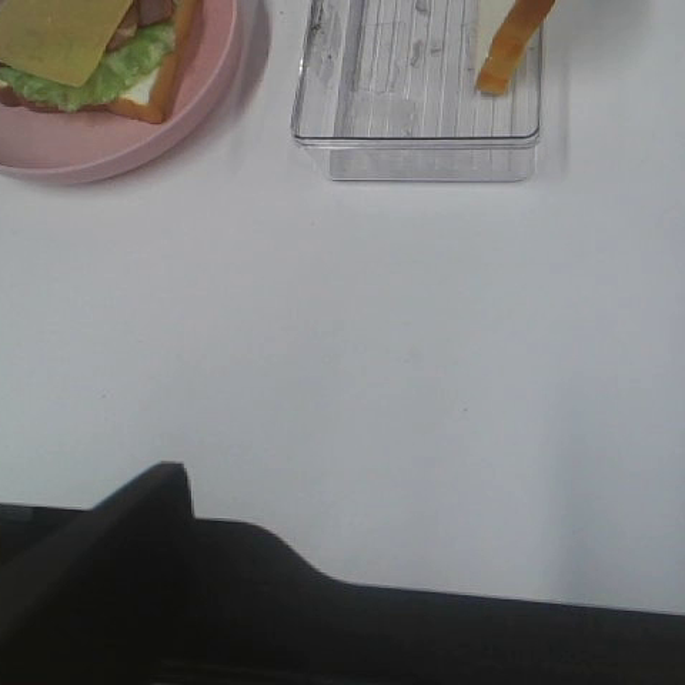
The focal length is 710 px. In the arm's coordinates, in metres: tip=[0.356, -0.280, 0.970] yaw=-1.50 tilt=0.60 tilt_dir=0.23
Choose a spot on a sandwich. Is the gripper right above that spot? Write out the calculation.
Sandwich: pixel (56, 56)
Going straight down, the gripper lands at: (475, 490)
Gap right in the image ~ -0.242 m
Gap up in the image ~ 0.246 m
Image right, in the arm's axes = (cos(yaw), sin(yaw)) = (cos(-1.50), sin(-1.50)) = (0.071, -0.997)
Image up, in the arm's axes = (-sin(yaw), cos(yaw)) = (0.997, 0.071)
Move = gap right * image right + gap up * image up = -0.242 * (0.071, -0.997) + 0.246 * (0.997, 0.071) = (0.228, 0.259) m
New position = tip + move = (0.356, -0.280) + (0.228, 0.259) = (0.584, -0.021) m
Distance to move = sqrt(0.228**2 + 0.259**2) = 0.345 m
Lined up (within 0.02 m)? 0.345 >= 0.02, so no
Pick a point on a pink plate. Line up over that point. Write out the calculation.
Pink plate: pixel (87, 146)
Going straight down, the gripper lands at: (475, 490)
Gap right in the image ~ -0.232 m
Gap up in the image ~ 0.201 m
Image right, in the arm's axes = (cos(yaw), sin(yaw)) = (cos(-1.50), sin(-1.50)) = (0.071, -0.997)
Image up, in the arm's axes = (-sin(yaw), cos(yaw)) = (0.997, 0.071)
Move = gap right * image right + gap up * image up = -0.232 * (0.071, -0.997) + 0.201 * (0.997, 0.071) = (0.184, 0.246) m
New position = tip + move = (0.356, -0.280) + (0.184, 0.246) = (0.540, -0.034) m
Distance to move = sqrt(0.184**2 + 0.246**2) = 0.307 m
Lined up already (within 0.02 m)? 0.307 >= 0.02, so no
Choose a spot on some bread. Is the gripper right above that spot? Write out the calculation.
Bread: pixel (147, 100)
Going straight down, the gripper lands at: (475, 490)
Gap right in the image ~ -0.189 m
Gap up in the image ~ 0.220 m
Image right, in the arm's axes = (cos(yaw), sin(yaw)) = (cos(-1.50), sin(-1.50)) = (0.071, -0.997)
Image up, in the arm's axes = (-sin(yaw), cos(yaw)) = (0.997, 0.071)
Move = gap right * image right + gap up * image up = -0.189 * (0.071, -0.997) + 0.220 * (0.997, 0.071) = (0.206, 0.204) m
New position = tip + move = (0.356, -0.280) + (0.206, 0.204) = (0.562, -0.076) m
Distance to move = sqrt(0.206**2 + 0.204**2) = 0.290 m
Lined up (within 0.02 m)? 0.290 >= 0.02, so no
